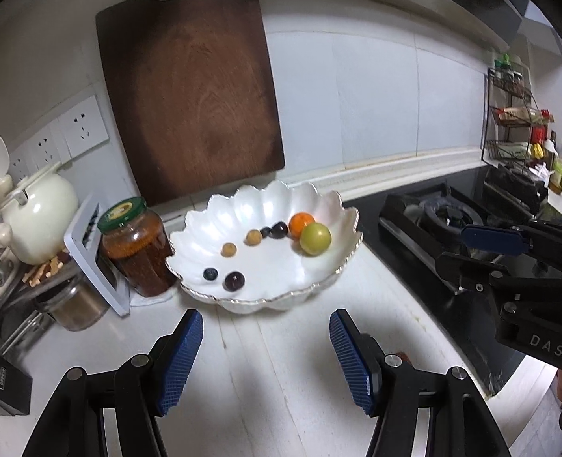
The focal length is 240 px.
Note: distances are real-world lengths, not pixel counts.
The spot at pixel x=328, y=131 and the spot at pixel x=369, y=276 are 30.7 cm apart.
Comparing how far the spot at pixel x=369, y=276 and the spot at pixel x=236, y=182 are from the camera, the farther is the spot at pixel x=236, y=182.
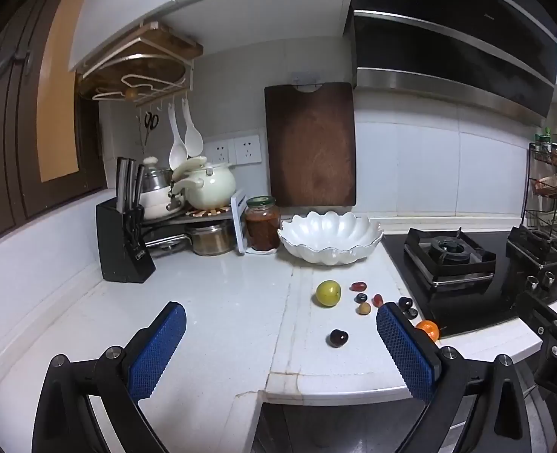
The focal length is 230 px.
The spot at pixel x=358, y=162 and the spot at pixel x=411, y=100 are 28.8 cm apart.
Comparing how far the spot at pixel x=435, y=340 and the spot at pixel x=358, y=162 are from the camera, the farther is the spot at pixel x=358, y=162.
